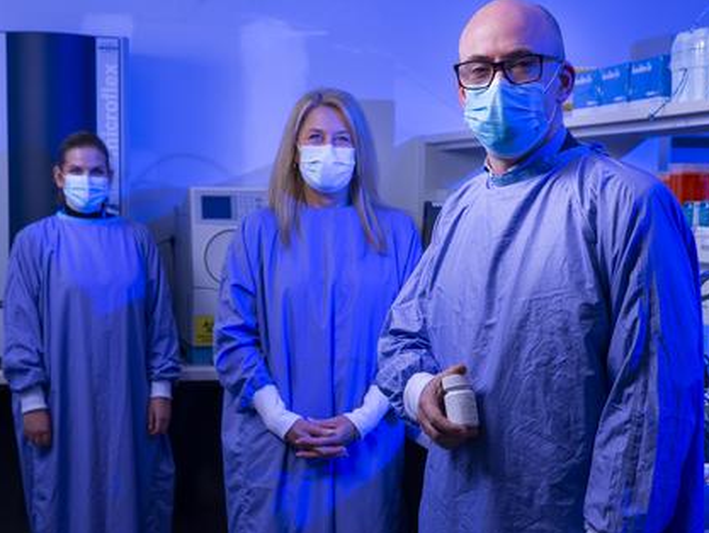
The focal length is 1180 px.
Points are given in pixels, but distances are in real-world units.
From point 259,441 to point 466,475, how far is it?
1.17 m

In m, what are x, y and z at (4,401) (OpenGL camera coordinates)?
(-1.05, -0.40, -3.57)

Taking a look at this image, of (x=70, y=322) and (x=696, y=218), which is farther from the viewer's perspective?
(x=70, y=322)

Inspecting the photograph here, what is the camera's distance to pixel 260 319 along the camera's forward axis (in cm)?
277

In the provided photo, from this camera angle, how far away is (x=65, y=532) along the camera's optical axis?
3.12 m

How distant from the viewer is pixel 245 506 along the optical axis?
9.03 feet

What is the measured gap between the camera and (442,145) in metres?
3.85

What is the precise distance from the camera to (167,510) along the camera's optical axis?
3.23 m

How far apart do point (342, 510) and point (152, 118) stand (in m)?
1.65

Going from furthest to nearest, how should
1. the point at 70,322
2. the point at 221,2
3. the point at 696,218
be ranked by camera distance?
1. the point at 221,2
2. the point at 70,322
3. the point at 696,218

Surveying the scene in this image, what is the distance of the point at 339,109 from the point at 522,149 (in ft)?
4.02

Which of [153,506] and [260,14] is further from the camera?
[260,14]

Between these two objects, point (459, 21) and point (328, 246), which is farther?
point (459, 21)

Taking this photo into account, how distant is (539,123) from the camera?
5.32 feet

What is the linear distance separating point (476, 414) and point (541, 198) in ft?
1.00

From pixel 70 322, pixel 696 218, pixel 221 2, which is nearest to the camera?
pixel 696 218

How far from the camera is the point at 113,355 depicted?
3107mm

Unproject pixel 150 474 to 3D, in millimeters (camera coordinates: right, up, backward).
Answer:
(-549, -560, -3204)

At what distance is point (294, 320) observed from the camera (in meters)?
2.74

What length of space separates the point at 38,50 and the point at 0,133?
25 cm

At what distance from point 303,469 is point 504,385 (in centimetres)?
121

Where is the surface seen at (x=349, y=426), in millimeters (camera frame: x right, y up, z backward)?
(-11, -361, -2661)

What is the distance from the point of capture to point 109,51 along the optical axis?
337 cm
